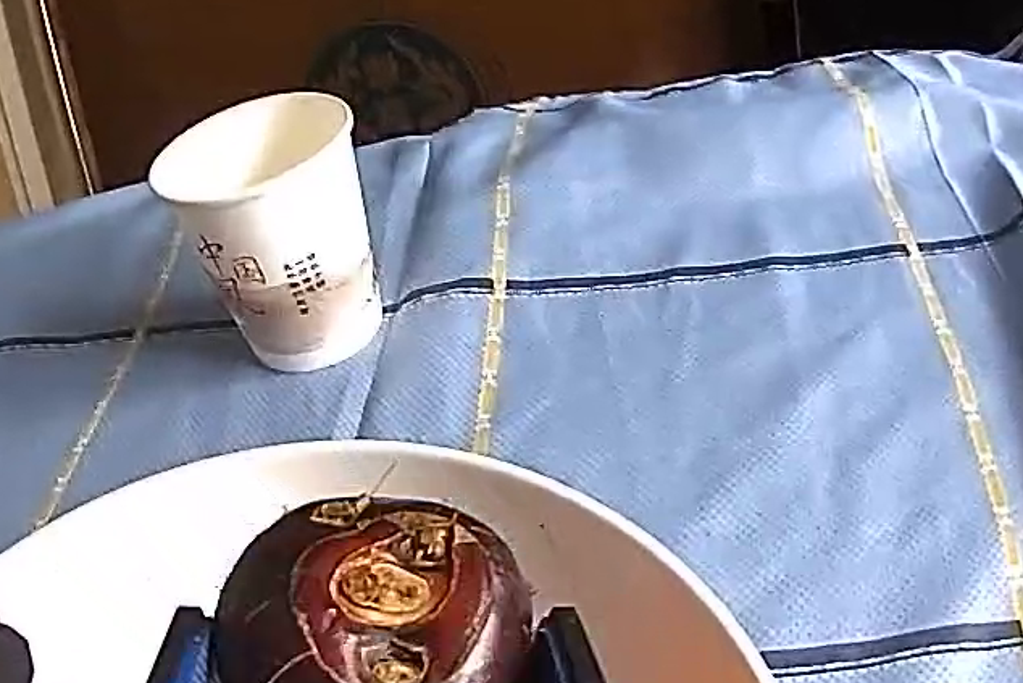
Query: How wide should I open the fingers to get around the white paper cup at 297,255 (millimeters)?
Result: The white paper cup at 297,255 is roughly 62 millimetres across.
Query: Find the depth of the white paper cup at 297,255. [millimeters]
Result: In camera coordinates, the white paper cup at 297,255 has a depth of 334 millimetres.
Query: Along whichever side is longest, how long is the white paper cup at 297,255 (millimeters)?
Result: At its longest, the white paper cup at 297,255 measures roughly 101 millimetres.
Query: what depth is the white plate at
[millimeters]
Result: The white plate sits 278 millimetres from the camera.
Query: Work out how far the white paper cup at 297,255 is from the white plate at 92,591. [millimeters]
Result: The direct distance between the white paper cup at 297,255 and the white plate at 92,591 works out to 131 millimetres.
